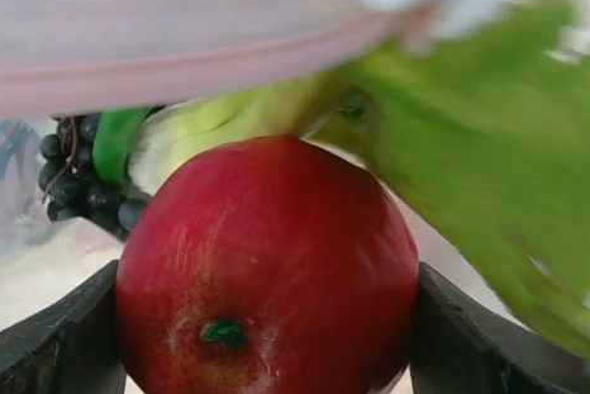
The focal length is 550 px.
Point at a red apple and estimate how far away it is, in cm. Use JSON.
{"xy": [267, 270], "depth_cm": 10.6}
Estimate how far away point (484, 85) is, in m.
0.120
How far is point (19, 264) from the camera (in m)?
0.365
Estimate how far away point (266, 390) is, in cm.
10.5
